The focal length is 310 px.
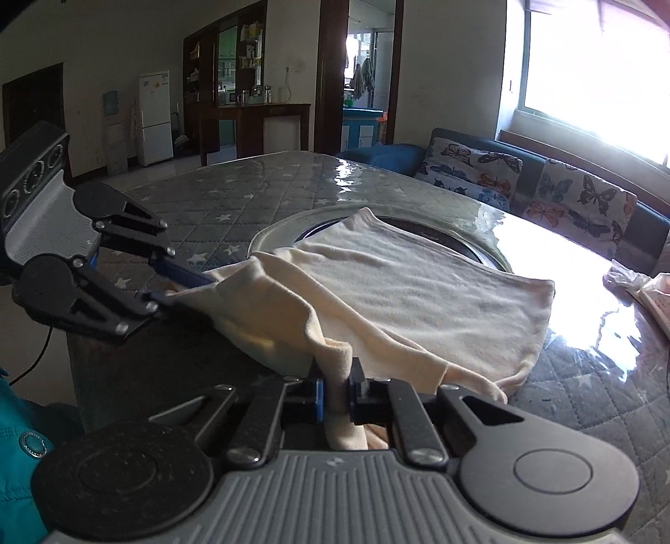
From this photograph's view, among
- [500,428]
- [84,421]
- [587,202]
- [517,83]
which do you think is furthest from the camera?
[517,83]

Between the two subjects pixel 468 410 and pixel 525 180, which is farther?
pixel 525 180

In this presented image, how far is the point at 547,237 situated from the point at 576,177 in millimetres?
1335

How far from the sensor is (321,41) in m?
2.151

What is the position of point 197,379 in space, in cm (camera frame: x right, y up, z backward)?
(-9.7, -6.3, -19.8)

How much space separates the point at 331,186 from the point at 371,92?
410.0cm

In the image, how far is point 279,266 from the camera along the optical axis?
0.275m

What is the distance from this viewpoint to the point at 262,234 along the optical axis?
39.1cm

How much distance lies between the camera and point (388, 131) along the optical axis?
7.139ft

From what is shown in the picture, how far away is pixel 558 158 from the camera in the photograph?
1.605 m

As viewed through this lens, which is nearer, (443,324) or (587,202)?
(443,324)

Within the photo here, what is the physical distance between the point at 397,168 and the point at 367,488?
1843 millimetres

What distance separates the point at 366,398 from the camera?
0.322 feet

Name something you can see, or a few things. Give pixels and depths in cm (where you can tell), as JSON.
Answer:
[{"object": "table", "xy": [235, 196], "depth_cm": 51.4}, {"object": "teal jacket sleeve", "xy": [20, 460]}]

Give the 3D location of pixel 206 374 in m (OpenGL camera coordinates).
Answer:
(-0.092, -0.060, -0.203)

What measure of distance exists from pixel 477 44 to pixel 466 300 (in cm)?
214.0

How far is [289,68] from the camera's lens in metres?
2.508

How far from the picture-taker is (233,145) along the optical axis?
434.4 centimetres
